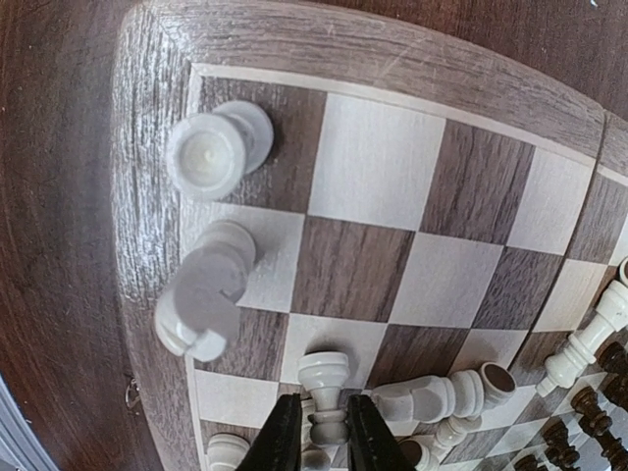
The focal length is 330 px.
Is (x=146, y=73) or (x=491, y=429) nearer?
(x=146, y=73)

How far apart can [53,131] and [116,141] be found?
0.166 feet

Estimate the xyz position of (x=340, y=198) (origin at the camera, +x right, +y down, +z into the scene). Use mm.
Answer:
(5, -8, 82)

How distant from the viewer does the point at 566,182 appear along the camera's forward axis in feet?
0.27

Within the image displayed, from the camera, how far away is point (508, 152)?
3.08 inches

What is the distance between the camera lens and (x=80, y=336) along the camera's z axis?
0.417ft

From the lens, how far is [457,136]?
77 mm

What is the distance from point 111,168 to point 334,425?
3.75 inches

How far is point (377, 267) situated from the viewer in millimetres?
90

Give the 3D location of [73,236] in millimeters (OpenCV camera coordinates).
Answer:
(-98, 2, 108)

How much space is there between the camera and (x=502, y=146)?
78 mm

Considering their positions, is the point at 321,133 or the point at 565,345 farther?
the point at 565,345

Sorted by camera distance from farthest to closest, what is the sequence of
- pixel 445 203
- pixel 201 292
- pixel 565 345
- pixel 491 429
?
1. pixel 491 429
2. pixel 565 345
3. pixel 445 203
4. pixel 201 292

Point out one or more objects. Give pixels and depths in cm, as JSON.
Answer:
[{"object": "board", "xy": [392, 59], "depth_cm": 6.9}]

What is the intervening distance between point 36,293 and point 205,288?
13.0 cm

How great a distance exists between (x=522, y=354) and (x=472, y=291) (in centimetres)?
4.5

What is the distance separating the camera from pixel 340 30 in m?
0.07

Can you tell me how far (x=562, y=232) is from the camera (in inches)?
3.47
